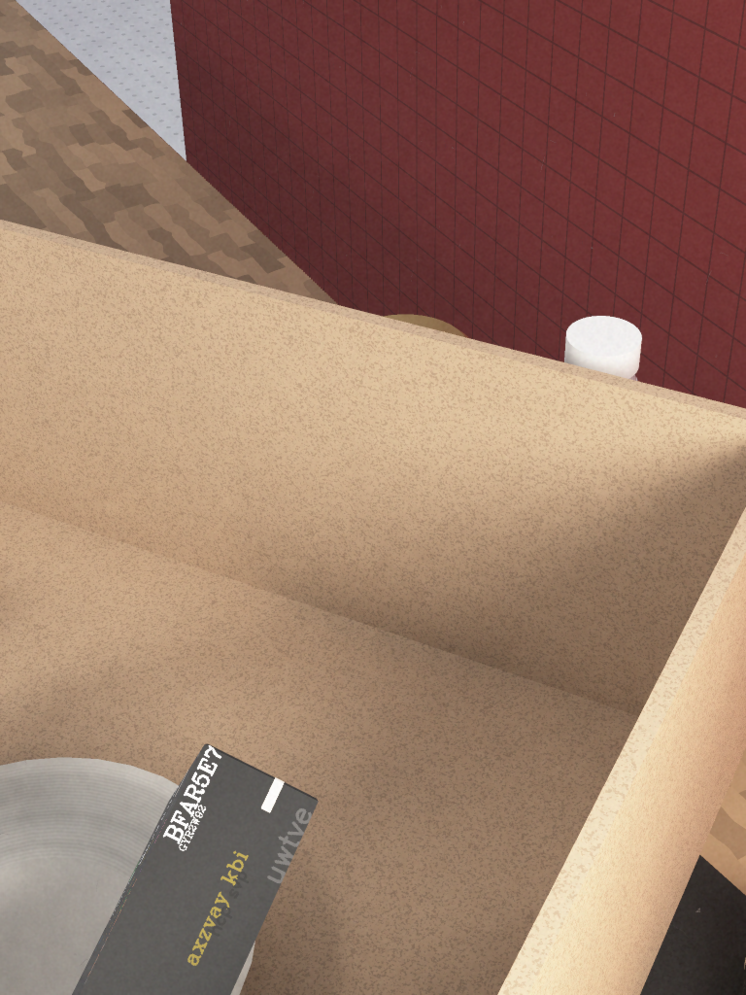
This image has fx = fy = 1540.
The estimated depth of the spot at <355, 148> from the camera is 127.3 cm.
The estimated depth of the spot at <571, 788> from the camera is 64.2 cm.
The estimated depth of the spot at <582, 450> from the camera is 60.3 cm.
